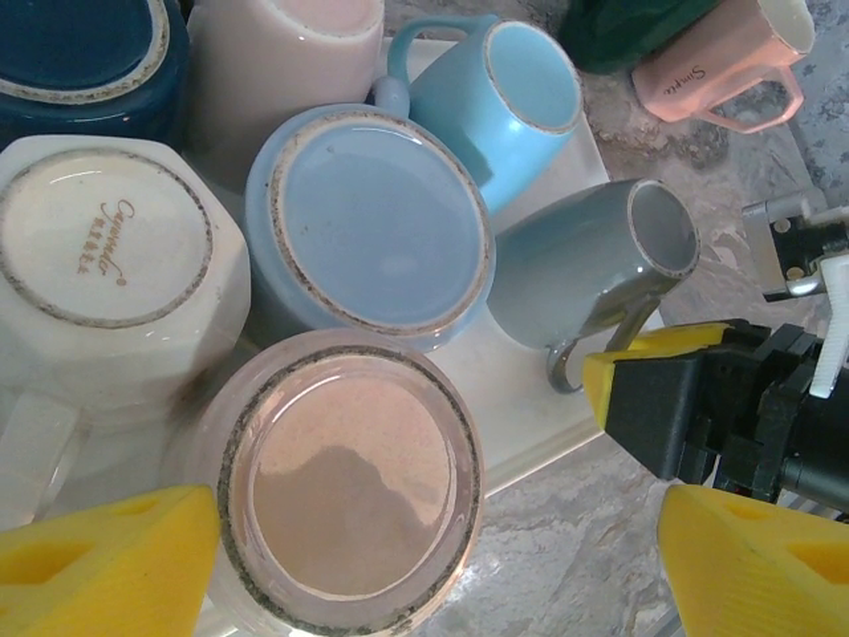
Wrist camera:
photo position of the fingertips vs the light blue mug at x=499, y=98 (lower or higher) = lower
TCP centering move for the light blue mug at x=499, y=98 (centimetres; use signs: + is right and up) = [3, 6]
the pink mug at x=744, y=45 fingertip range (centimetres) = 42
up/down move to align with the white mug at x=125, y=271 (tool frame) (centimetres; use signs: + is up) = 3
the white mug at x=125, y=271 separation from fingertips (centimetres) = 9
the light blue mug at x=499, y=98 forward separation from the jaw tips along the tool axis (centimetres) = 16
